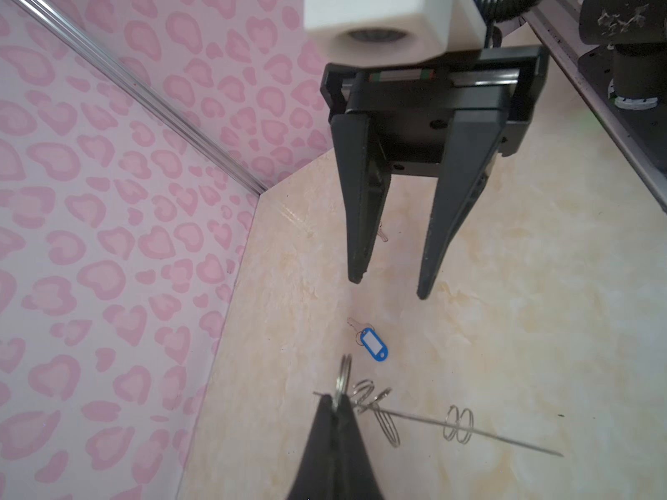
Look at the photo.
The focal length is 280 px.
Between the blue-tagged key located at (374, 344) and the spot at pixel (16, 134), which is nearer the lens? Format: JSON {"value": "blue-tagged key located at (374, 344)"}
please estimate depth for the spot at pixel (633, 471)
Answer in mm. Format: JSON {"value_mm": 203}
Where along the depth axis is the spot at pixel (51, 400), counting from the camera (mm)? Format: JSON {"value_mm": 427}
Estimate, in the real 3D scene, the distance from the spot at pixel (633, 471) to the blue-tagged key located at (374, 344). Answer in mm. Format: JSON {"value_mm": 241}
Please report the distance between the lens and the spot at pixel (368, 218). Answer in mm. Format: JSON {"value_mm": 161}
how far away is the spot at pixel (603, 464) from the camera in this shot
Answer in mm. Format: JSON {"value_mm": 213}
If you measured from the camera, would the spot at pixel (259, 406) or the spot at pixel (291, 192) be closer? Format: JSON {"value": "spot at pixel (259, 406)"}
